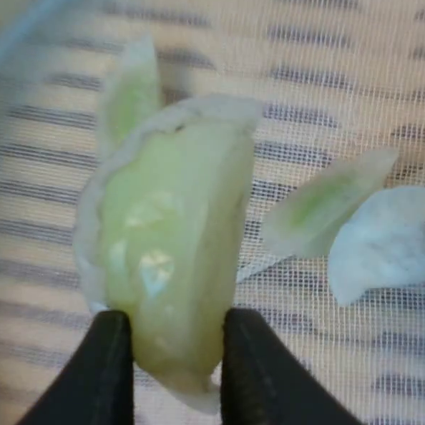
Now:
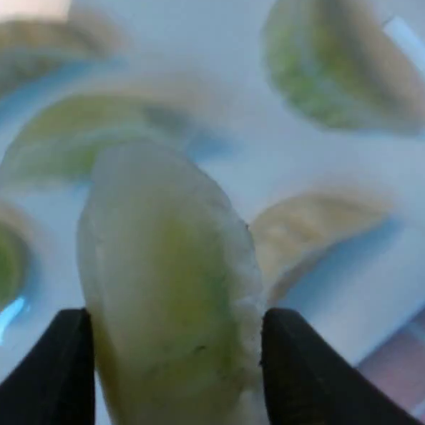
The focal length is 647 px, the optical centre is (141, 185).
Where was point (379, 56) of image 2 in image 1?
out of view
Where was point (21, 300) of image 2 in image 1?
out of view
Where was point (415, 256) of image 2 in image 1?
out of view
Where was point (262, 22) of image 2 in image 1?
out of view
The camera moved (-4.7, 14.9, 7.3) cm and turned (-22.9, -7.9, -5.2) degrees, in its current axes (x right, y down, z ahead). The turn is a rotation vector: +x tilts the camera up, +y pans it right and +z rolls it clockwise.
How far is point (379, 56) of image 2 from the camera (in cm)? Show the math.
Same point in image 1: out of view, so can't triangulate
Estimated depth ≈ 18.8 cm
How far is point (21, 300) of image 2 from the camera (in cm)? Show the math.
Same point in image 1: out of view, so can't triangulate
Estimated depth ≈ 23.7 cm
